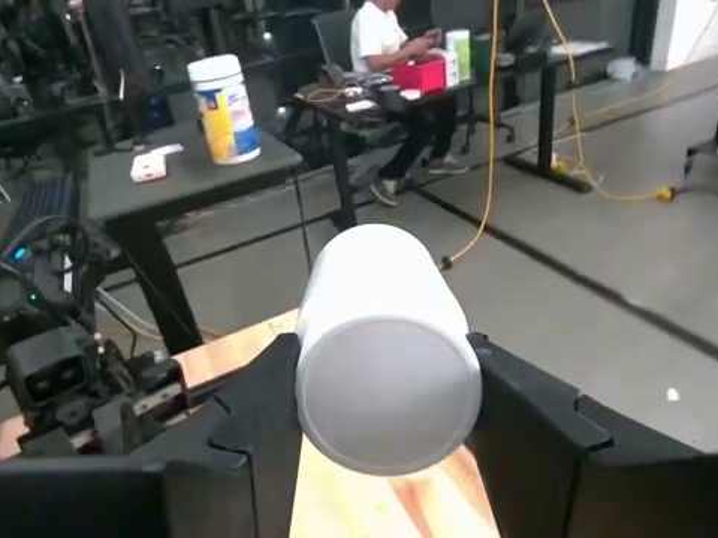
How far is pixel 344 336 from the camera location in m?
0.087

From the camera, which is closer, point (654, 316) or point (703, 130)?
point (654, 316)

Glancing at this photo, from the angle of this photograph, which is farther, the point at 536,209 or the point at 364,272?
the point at 536,209

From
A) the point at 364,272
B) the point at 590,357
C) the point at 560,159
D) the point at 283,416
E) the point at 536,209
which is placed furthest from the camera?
the point at 560,159

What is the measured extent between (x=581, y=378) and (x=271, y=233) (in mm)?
2173

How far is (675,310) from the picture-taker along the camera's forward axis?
2.173m

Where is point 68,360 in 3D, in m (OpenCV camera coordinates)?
(-0.226, 0.072, 0.364)

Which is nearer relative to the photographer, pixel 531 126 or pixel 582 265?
pixel 582 265

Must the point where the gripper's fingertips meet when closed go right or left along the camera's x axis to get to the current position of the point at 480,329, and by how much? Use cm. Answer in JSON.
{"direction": "right", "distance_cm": 55.7}

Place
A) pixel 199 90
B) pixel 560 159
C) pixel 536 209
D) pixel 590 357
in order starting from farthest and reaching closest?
pixel 560 159 → pixel 536 209 → pixel 590 357 → pixel 199 90

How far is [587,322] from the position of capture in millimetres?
2189

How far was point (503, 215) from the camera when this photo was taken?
317.0 centimetres

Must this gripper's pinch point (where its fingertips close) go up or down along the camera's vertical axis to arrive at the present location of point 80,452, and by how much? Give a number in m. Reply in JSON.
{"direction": "down", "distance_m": 0.125}

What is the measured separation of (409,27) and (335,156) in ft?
3.786

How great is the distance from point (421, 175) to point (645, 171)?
5.162 feet

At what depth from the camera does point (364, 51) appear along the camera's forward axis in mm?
2860

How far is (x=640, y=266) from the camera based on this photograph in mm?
2481

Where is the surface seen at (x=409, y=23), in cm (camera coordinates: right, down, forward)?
(33.3, -164.1, 321.1)

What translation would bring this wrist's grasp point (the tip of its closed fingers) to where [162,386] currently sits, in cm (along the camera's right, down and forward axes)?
(-18.1, 8.5, 31.0)

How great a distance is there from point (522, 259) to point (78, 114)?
9.804ft

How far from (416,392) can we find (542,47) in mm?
3379

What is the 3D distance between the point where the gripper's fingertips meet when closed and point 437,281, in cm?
2.0

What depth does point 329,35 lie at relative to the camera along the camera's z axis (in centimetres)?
308.2

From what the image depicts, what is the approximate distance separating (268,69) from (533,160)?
2.113 metres

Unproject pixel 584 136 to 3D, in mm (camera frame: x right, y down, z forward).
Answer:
(1907, -1122, 4128)

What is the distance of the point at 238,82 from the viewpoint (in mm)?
1043

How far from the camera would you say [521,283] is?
251.5cm
